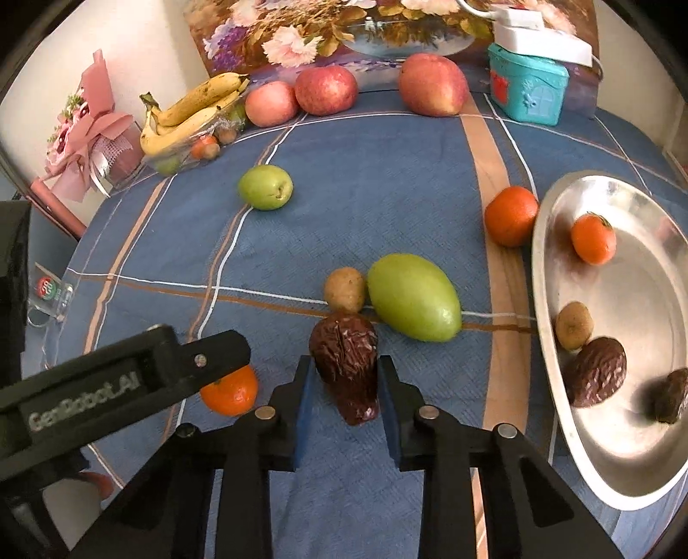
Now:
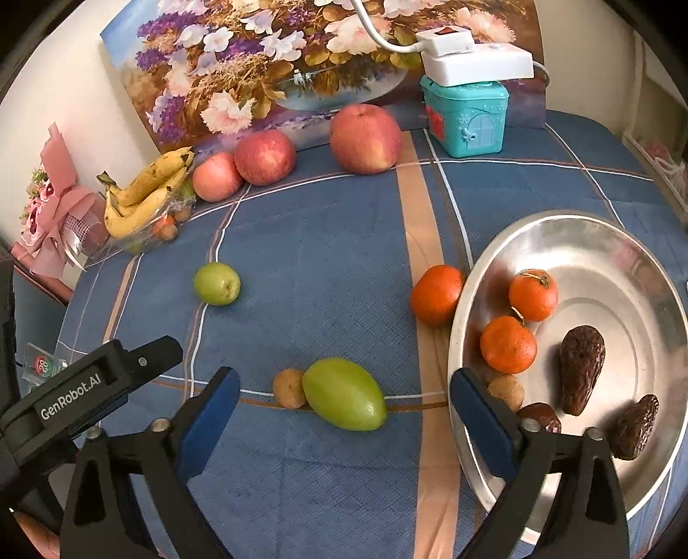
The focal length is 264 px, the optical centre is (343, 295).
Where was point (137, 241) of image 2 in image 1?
[173, 158]
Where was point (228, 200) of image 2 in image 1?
[281, 125]
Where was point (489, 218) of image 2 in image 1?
[550, 170]
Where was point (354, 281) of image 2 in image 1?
[422, 197]
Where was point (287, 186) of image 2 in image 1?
[348, 116]
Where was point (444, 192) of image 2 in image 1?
[508, 141]
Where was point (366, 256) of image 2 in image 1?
[435, 177]
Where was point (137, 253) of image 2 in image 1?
[170, 174]
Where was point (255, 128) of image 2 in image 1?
[317, 64]
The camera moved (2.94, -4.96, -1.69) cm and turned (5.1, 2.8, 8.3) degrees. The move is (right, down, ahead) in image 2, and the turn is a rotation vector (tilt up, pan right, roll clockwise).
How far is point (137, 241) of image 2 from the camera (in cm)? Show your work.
Same point in image 1: (173, 158)
Lens distortion: too large to triangulate
Depth by eye ≈ 29.3 cm
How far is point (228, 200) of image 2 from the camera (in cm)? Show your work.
Same point in image 1: (281, 125)
Lens distortion: too large to triangulate
Depth by eye ≈ 30.8 cm
